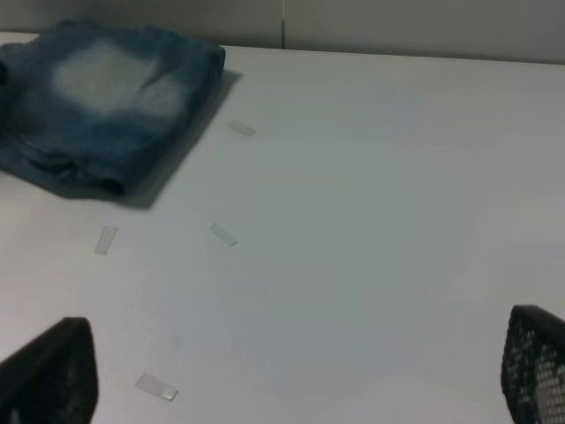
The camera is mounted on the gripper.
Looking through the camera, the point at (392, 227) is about 48.6 centimeters away.
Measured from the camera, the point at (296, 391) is 38.6 centimeters away.
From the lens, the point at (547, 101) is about 60.6 centimeters away.
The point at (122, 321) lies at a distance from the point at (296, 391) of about 14.7 centimeters.
